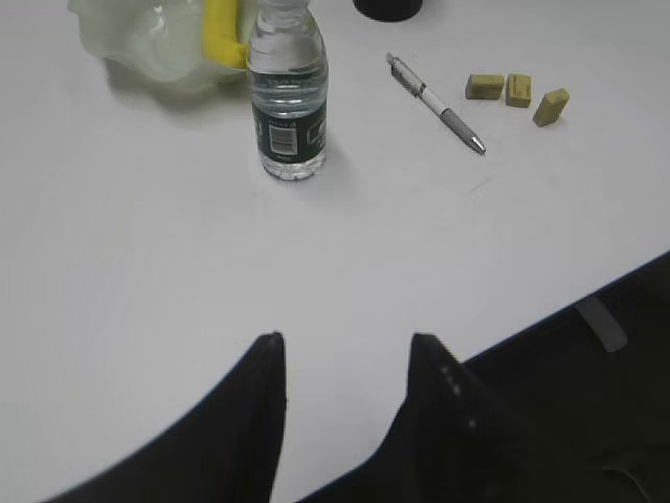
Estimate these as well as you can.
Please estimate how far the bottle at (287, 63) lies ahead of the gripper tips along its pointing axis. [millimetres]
Along the gripper's pointing direction, the bottle at (287, 63) lies ahead of the fingertips by 260 mm.
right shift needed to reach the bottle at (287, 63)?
No
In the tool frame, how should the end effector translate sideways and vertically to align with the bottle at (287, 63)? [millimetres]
To center the bottle at (287, 63) on the tool axis, the gripper moves 36 mm left and 57 mm up.
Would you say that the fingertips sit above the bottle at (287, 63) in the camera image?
No.
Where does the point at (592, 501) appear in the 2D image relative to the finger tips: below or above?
The point at (592, 501) appears below the finger tips in the 2D image.
